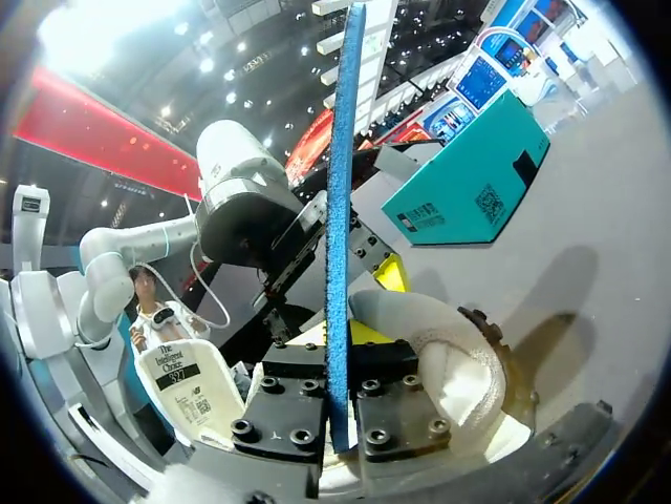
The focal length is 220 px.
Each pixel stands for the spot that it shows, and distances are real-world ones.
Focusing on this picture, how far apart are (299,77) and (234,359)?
6.719 metres

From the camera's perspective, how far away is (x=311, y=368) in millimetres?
72

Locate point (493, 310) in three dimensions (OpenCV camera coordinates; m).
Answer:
(0.139, 0.062, 0.160)

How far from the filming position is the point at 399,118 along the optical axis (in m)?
6.923

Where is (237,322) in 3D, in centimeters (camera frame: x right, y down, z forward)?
(-131.8, 104.0, 251.1)

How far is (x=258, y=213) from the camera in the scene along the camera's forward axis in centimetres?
15.8

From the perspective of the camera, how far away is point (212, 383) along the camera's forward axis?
4.41 inches

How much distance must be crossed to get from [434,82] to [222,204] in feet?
30.292

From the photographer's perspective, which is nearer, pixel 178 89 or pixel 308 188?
pixel 308 188

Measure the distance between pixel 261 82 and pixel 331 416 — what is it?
252.13 inches

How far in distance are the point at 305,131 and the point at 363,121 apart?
2.009m

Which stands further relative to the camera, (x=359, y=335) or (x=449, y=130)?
(x=449, y=130)

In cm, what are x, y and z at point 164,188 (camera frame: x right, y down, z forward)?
(-475.4, -143.6, 450.4)

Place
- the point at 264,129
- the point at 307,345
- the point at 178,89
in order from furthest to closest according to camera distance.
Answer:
the point at 264,129, the point at 178,89, the point at 307,345

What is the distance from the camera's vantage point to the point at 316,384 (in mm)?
64

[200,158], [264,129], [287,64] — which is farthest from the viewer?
[264,129]

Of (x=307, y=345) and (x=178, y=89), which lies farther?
(x=178, y=89)

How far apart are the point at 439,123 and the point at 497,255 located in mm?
7707

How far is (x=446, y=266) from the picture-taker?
0.325 meters

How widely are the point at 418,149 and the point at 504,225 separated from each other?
8.919 feet

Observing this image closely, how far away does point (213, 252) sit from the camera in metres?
0.151

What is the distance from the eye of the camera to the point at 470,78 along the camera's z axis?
4487 millimetres

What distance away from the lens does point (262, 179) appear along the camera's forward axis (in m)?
0.199
